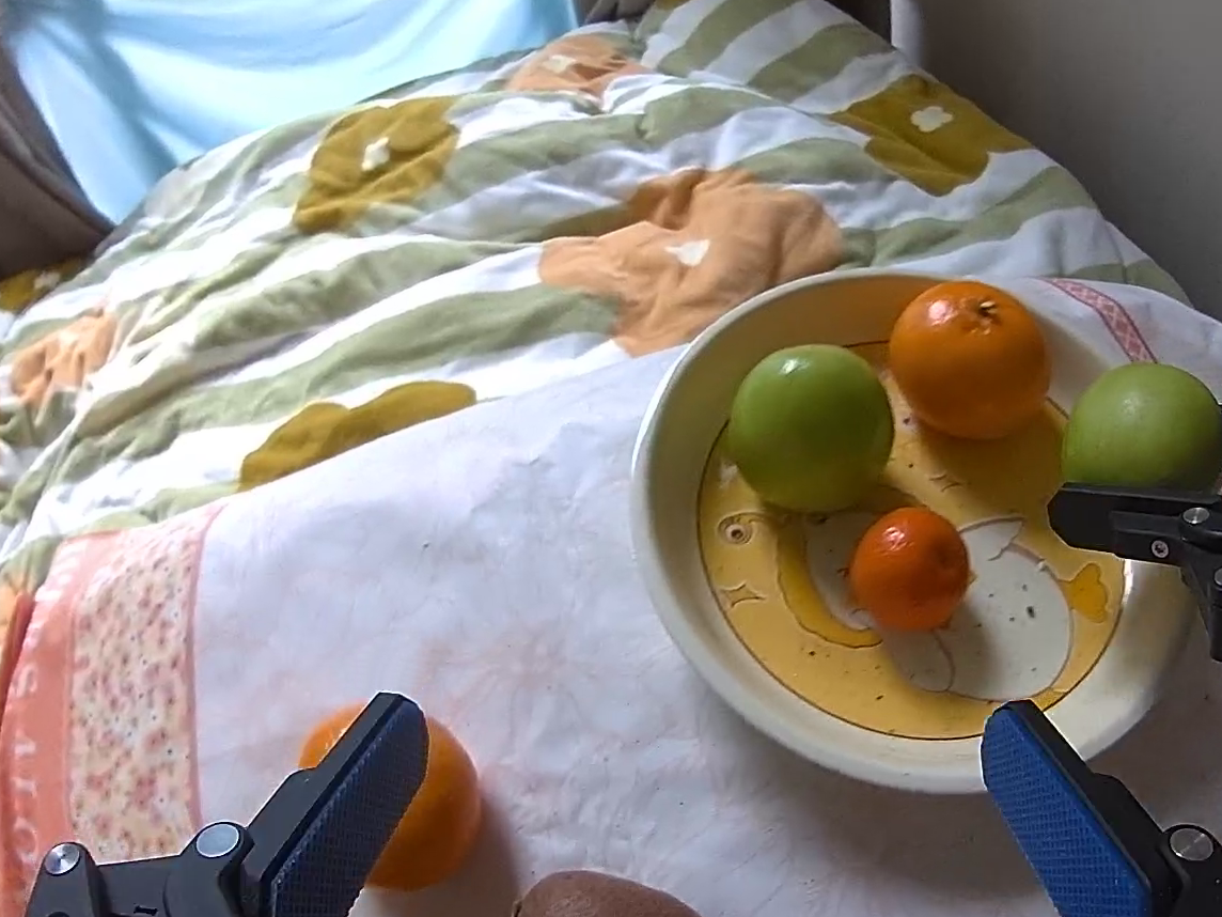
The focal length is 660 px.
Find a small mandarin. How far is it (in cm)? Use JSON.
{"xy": [909, 569], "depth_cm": 18.0}
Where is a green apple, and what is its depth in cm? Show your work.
Location: (810, 428)
Endpoints: (791, 513), (830, 344)
Size in pixels = √((830 − 791)² + (513 − 344)²) = 173 px
Physical size ≈ 5.5 cm
Depth = focal length × physical size / size in pixels = 660 × 5.5 / 173 = 21.0 cm
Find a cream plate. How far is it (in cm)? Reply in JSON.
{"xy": [669, 524], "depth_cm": 20.6}
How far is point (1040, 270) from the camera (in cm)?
49.3
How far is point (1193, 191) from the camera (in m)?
0.581
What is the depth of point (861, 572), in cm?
18.9
